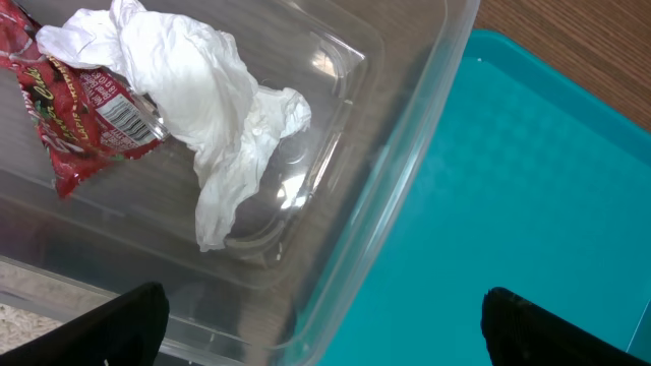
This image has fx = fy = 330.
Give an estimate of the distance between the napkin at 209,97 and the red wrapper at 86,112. 67 millimetres.
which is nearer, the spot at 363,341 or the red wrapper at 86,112 The red wrapper at 86,112.
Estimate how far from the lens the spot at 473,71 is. 248 millimetres.
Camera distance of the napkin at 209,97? 163 millimetres.
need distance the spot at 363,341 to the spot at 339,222 90 millimetres.
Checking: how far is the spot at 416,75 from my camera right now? 238 millimetres.
